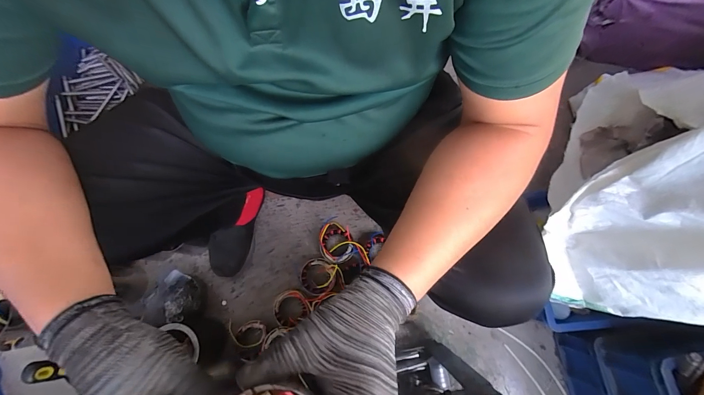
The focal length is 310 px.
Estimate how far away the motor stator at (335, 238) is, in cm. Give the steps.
Edge pixels: (335, 221), (335, 263)
Real span ≈ 10.8 cm
Apparent span = 263 − 221 = 42 px
Distance = focal length × real span ÷ apparent span = 310 × 10.8 ÷ 42 = 79.7 cm
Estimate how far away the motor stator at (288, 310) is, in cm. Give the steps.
Edge pixels: (273, 309), (310, 308)
Real span ≈ 9.2 cm
Apparent span = √((310 − 273)² + (309 − 308)²) = 37 px
Distance = focal length × real span ÷ apparent span = 310 × 9.2 ÷ 37 = 77.1 cm
